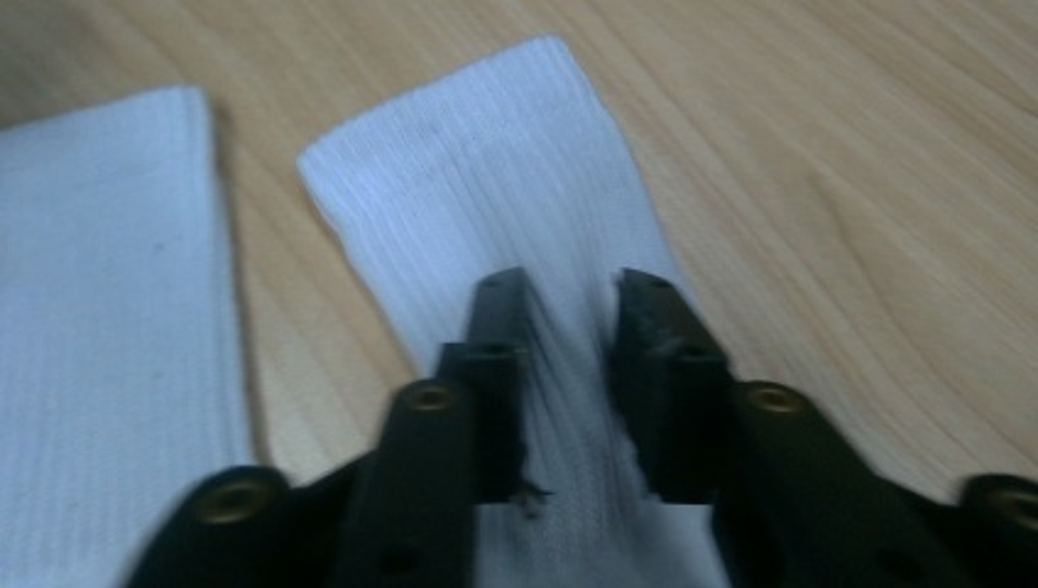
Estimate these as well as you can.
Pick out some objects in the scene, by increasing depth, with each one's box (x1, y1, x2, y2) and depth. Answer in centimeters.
white ribbed sock: [0, 88, 252, 588], 10.7 cm
white ribbed sock: [299, 37, 725, 588], 12.1 cm

